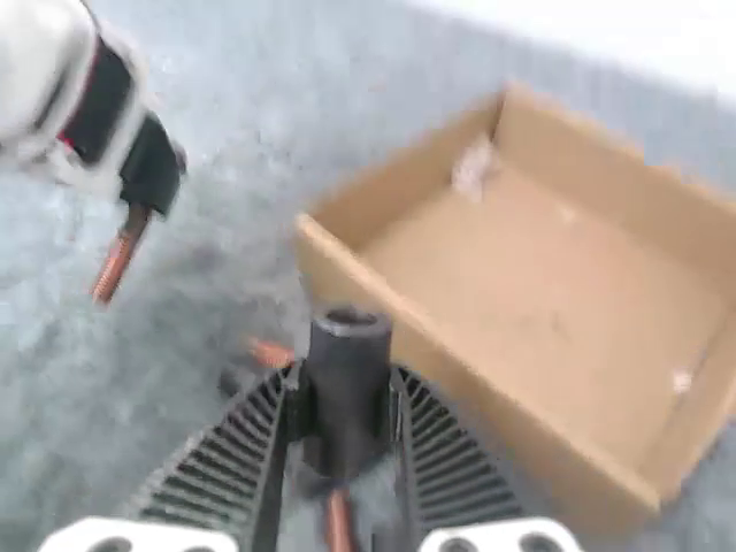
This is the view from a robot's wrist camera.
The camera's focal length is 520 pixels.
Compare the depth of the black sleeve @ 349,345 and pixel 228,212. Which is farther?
Depth comparison of the black sleeve @ 349,345 and pixel 228,212: the farther is pixel 228,212.
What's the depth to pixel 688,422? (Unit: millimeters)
The camera is separated from pixel 688,422 by 183 millimeters.
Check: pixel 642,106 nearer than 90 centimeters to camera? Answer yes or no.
Yes.
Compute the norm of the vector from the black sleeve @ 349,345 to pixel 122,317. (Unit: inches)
The straight-line distance between the black sleeve @ 349,345 and pixel 122,317 is 5.9 inches.
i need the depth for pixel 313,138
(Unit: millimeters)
The distance between the lens and pixel 313,138 is 323 millimeters.
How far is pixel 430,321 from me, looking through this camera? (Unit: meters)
The estimated depth of pixel 430,321 from the camera is 0.175 meters.
